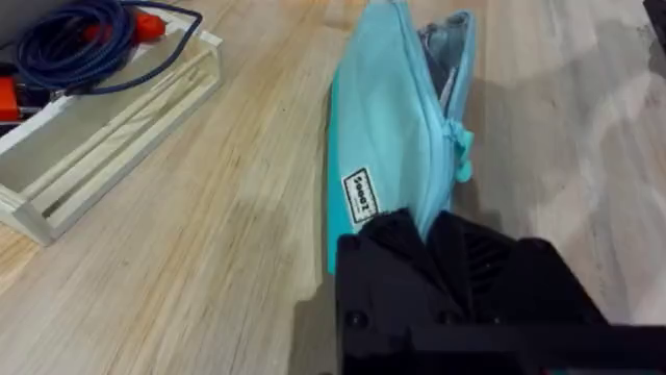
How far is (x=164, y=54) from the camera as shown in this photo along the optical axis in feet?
0.927

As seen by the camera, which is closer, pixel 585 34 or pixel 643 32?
pixel 585 34

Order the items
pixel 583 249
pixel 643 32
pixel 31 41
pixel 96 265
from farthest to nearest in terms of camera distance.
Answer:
pixel 643 32 > pixel 583 249 > pixel 31 41 > pixel 96 265

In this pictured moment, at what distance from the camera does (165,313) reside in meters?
0.218

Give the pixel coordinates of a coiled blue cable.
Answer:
(72, 42)

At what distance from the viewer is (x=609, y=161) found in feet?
1.168

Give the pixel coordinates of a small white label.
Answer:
[358, 195]

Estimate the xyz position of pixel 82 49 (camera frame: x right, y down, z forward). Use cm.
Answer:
(-17.3, -9.9, 26.5)

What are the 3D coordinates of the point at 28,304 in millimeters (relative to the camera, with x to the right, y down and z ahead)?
(-166, 62, 208)

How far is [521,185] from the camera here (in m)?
0.320

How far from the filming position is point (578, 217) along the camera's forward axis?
0.311 m

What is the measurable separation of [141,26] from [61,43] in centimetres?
5.4

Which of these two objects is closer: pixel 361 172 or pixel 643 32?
pixel 361 172

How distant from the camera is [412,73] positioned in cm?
22.0

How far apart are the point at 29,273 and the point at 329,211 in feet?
0.587

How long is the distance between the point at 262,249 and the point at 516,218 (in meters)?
0.199

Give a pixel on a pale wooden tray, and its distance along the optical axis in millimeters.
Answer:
(114, 124), 269 millimeters

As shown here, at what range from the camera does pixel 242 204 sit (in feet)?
0.869

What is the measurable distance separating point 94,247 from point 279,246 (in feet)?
0.369

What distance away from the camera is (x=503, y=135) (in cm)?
35.1
